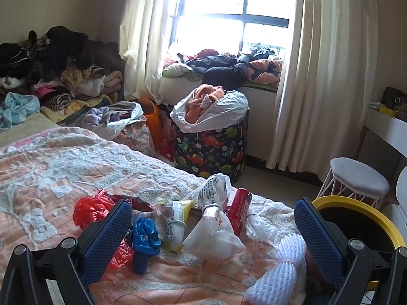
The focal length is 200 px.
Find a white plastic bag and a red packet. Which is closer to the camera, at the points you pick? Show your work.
White plastic bag: at (214, 230), depth ~ 24.3 cm
Red packet: at (240, 209), depth ~ 30.9 cm
Comparison: 24.3 < 30.9
Answer: white plastic bag
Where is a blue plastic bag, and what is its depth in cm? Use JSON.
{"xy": [144, 235], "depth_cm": 24.6}
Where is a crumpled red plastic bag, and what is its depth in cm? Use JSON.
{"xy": [92, 209], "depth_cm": 23.5}
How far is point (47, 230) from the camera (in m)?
0.225
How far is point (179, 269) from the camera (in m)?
0.237
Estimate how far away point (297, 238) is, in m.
0.280
